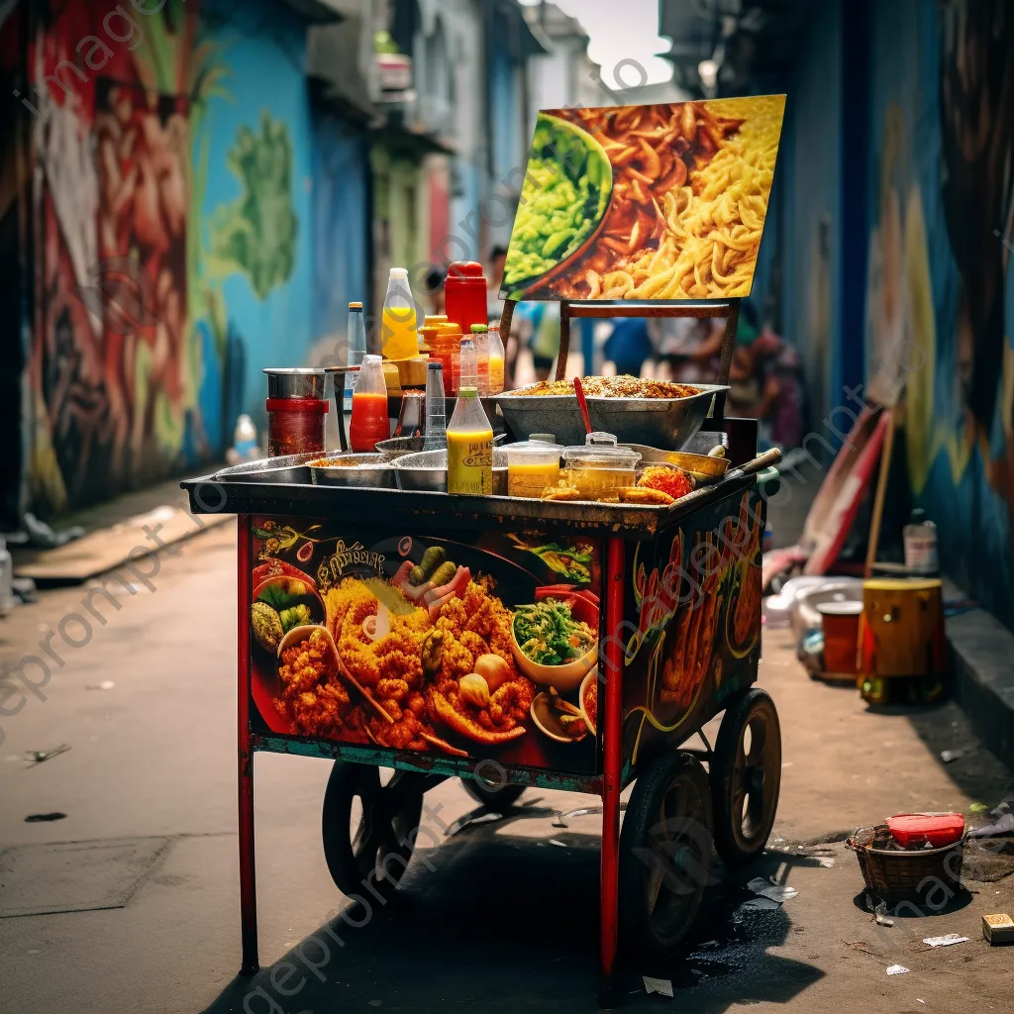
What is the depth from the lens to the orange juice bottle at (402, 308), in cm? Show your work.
Edges: (399, 267), (399, 360)
Real size across the line of sight ≈ 30.6 cm
Size in pixels = 360 - 267 = 93 px
Focal length ≈ 1420 px
Depth = focal length · real size / size in pixels = 1420 · 30.6 / 93 = 467.2 cm
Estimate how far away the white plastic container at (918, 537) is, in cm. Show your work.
Edges: (919, 507), (922, 575)
Real size across the line of sight ≈ 35.9 cm
Size in pixels = √((922 - 919)² + (575 - 507)²) = 68 px
Depth = focal length · real size / size in pixels = 1420 · 35.9 / 68 = 749.7 cm
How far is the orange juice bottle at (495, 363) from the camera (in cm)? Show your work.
Edges: (496, 325), (496, 394)
Real size across the line of sight ≈ 23.5 cm
Size in pixels = 394 - 325 = 69 px
Depth = focal length · real size / size in pixels = 1420 · 23.5 / 69 = 483.6 cm
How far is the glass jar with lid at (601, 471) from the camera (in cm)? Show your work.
Edges: (562, 458), (640, 458)
Real size across the line of sight ≈ 21.4 cm
Size in pixels = 640 - 562 = 78 px
Depth = focal length · real size / size in pixels = 1420 · 21.4 / 78 = 389.6 cm
